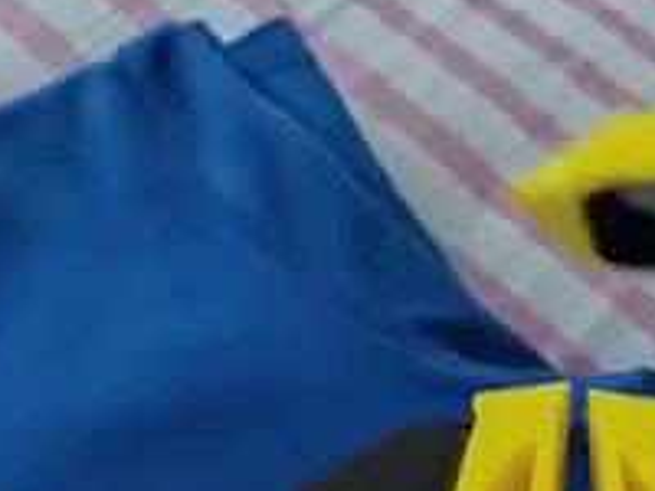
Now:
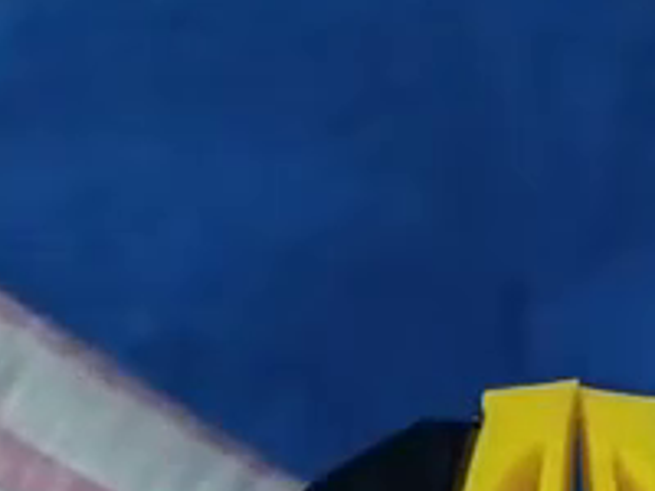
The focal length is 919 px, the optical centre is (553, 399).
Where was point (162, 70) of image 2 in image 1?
out of view
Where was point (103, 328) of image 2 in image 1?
out of view
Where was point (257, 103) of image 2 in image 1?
out of view
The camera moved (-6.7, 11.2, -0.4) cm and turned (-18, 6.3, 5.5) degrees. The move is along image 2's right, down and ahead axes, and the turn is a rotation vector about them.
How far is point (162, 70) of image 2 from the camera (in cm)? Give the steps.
Match in image 1: out of view, so can't triangulate
Depth ≈ 23.1 cm
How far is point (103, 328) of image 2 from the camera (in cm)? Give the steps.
Match in image 1: out of view, so can't triangulate
Depth ≈ 22.2 cm
